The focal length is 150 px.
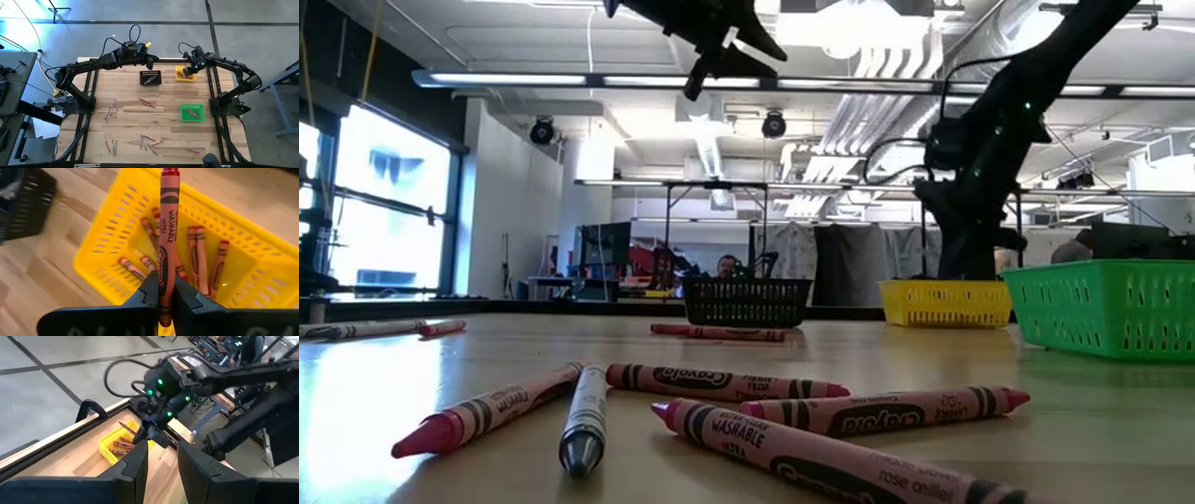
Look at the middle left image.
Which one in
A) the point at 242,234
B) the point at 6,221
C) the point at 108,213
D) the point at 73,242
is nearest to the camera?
the point at 242,234

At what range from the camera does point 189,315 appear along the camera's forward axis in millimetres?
61

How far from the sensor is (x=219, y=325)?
4.0 cm

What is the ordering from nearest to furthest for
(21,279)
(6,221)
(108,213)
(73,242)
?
(108,213) < (6,221) < (73,242) < (21,279)

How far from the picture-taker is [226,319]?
1.46 inches

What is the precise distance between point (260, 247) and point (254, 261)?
0.035 metres

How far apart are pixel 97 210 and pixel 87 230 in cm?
3.0

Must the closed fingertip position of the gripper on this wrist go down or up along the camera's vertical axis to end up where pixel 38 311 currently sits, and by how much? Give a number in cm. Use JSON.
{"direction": "down", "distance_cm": 7.6}

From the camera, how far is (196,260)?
155 mm

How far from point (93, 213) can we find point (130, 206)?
0.076 metres

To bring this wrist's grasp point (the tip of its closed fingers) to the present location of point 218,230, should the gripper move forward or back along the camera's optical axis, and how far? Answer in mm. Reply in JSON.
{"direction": "forward", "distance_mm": 32}

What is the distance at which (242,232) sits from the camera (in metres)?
0.109

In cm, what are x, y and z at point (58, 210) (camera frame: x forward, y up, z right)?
(21.8, 6.0, -13.7)

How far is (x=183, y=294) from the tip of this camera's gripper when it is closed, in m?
0.038

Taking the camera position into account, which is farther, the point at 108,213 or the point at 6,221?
the point at 6,221

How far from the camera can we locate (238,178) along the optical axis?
0.487ft

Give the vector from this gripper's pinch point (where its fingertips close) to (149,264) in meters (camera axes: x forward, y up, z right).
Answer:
(0.061, 0.004, -0.014)

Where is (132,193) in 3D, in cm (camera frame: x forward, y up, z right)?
(14.1, 5.5, -1.9)

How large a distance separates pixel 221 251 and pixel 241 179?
0.074m

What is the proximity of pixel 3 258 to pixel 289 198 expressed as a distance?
0.405 m

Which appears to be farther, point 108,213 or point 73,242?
point 73,242

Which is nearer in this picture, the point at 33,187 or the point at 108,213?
the point at 108,213

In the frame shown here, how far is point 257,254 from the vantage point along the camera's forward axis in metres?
0.129

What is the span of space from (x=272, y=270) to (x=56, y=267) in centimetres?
26.1

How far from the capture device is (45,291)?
233 mm

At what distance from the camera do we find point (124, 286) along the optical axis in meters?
0.153

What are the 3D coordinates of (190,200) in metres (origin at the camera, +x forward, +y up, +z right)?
(0.116, 0.040, 0.029)
